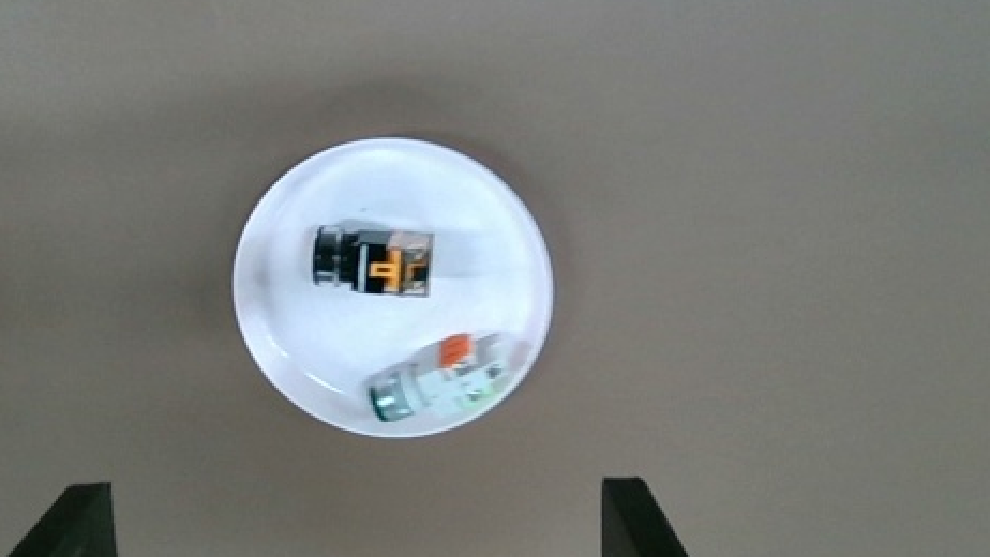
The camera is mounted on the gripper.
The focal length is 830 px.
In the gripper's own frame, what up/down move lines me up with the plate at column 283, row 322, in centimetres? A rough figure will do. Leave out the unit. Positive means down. 6
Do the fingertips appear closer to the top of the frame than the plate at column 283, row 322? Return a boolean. False
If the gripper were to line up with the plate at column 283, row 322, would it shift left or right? left
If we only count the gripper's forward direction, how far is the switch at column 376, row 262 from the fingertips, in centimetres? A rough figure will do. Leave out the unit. 29
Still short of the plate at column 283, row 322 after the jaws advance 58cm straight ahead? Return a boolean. False
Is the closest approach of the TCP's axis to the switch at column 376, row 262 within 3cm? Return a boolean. True
